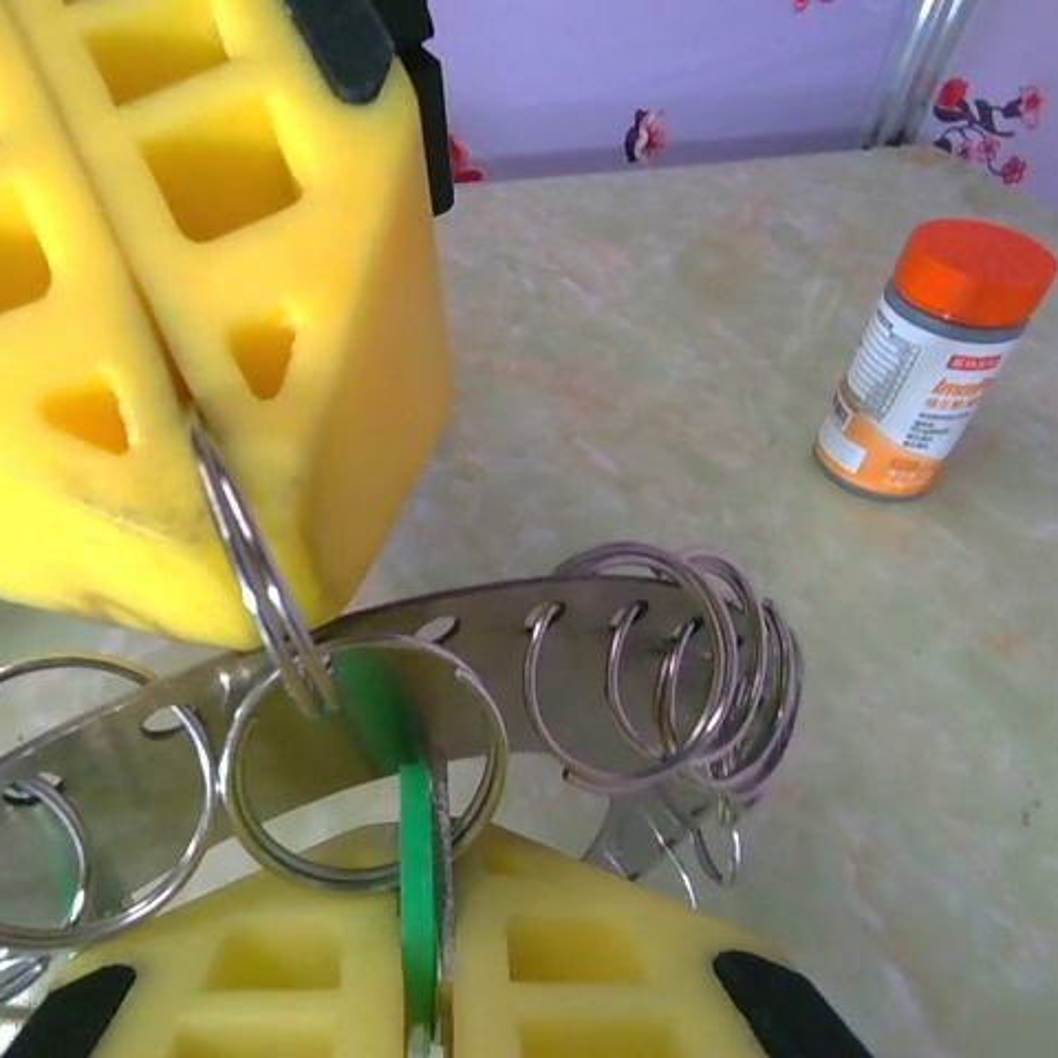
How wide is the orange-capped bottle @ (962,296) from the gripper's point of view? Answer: It measures about 4.9 centimeters.
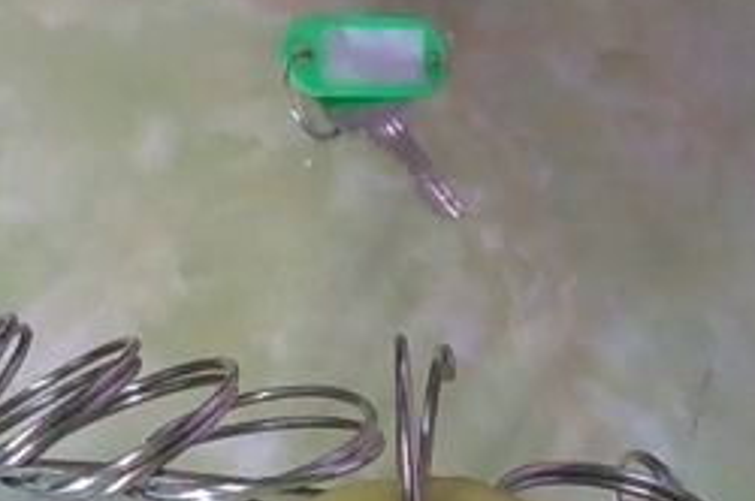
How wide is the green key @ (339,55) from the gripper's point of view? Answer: It measures about 2.4 centimeters.
